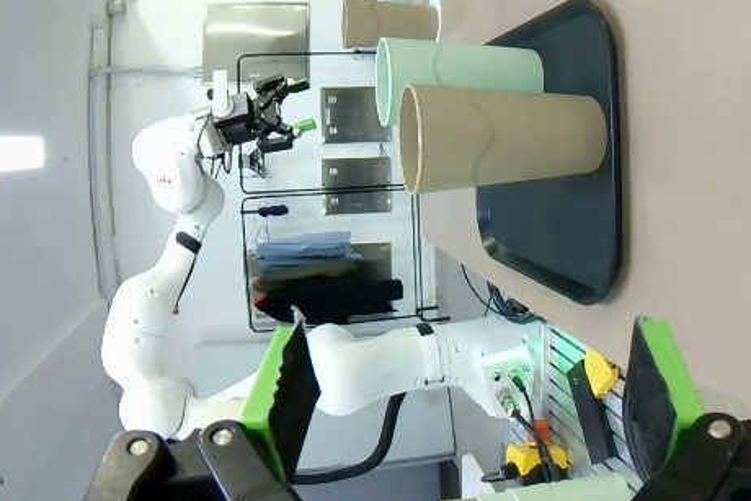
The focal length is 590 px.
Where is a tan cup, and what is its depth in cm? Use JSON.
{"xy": [467, 137], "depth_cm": 42.6}
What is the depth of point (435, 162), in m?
0.42
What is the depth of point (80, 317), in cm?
315.2
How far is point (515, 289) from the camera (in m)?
0.68
